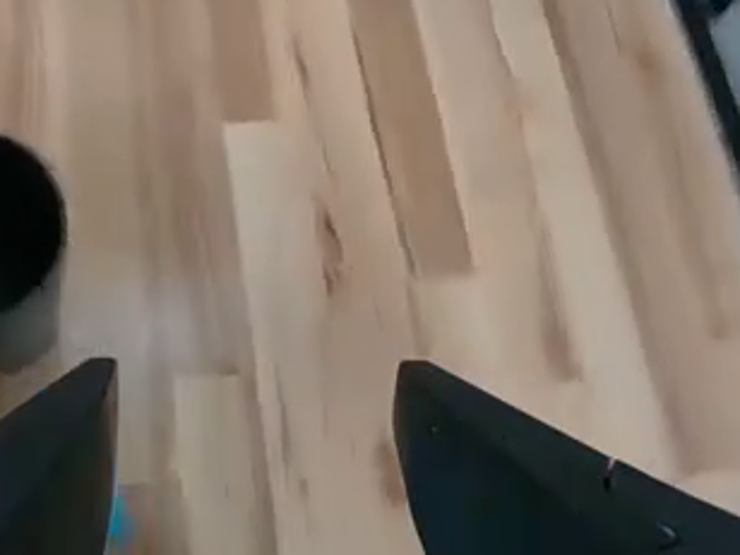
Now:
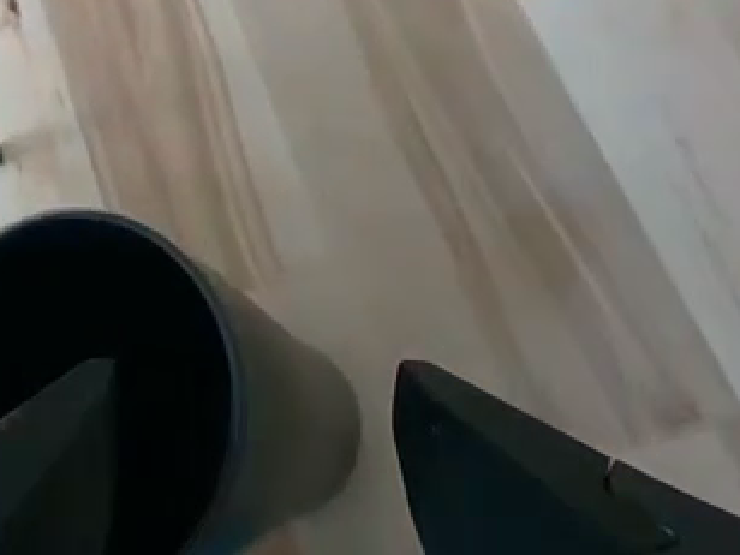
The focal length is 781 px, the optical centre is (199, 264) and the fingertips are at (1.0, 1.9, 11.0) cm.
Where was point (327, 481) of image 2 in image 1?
[29, 356]
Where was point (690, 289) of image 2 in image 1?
[253, 309]
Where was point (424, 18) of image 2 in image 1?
[173, 119]
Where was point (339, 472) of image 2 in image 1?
[45, 346]
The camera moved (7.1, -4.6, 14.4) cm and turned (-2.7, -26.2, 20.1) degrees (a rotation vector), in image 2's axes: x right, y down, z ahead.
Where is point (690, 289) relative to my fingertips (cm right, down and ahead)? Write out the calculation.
Match in image 1: (253, 309)
Lens distortion: small
Corrected for the turn = (253, 309) rotated by (2.7, 26.2, -20.1) degrees = (652, 182)
Shift in y = 182 - 289 = -107 px
Pixels from centre = 182 - 264 = -82 px
Depth = (focal length * move down - pixels from centre * move ahead) / shift = (781 * (-4.6) - (-82) * 14.4) / (-107) = (-3592.6 - (-1180.8)) / (-107) = -2411.8 / (-107) = 22.5 cm
Right of the camera ≈ 14.3 cm
Down from the camera ≈ 0.7 cm
From the fingertips = (right, down, depth) - fingertips = (14.3, 0.7, 22.5) - (1.0, 1.9, 11.0) = (13.3, -1.2, 11.5) cm
Between the fingers? no
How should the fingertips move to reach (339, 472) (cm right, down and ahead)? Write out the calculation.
Match in image 1: (45, 346)
Lens distortion: small
Corrected for the turn = (45, 346) rotated by (2.7, 26.2, -20.1) degrees = (434, 295)
Shift in y = 295 - 472 = -177 px
Pixels from centre = 295 - 264 = 31 px
Depth = (focal length * move down - pixels from centre * move ahead) / shift = (781 * (-4.6) - 31 * 14.4) / (-177) = (-3592.6 - 446.4) / (-177) = -4039 / (-177) = 22.8 cm
Right of the camera = (x - centre x) * depth / focal length = (339 - 199) * 22.8 / 781 = 4.1 cm
Down from the camera = (y - centre y) * depth / focal length = (472 - 264) * 22.8 / 781 = 6.1 cm
From the fingertips = (right, down, depth) - fingertips = (4.1, 6.1, 22.8) - (1.0, 1.9, 11.0) = (3.1, 4.2, 11.8) cm
Between the fingers? no
